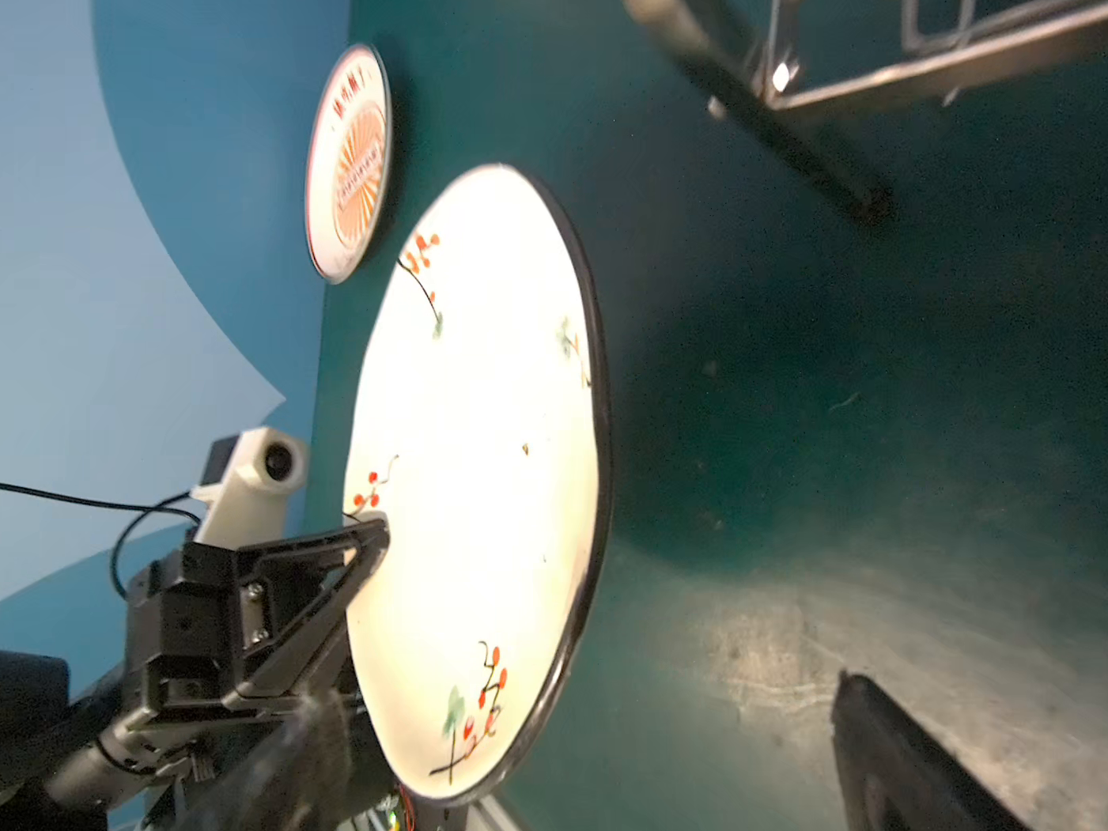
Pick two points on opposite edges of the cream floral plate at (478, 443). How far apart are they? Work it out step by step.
Real size: about 17.6 cm
Edge pixels: (465, 174), (488, 790)
Size in the image = sqrt((488 - 465)^2 + (790 - 174)^2) = 616 px
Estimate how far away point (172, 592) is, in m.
0.222
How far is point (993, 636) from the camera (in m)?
0.161
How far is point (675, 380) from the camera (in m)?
0.248
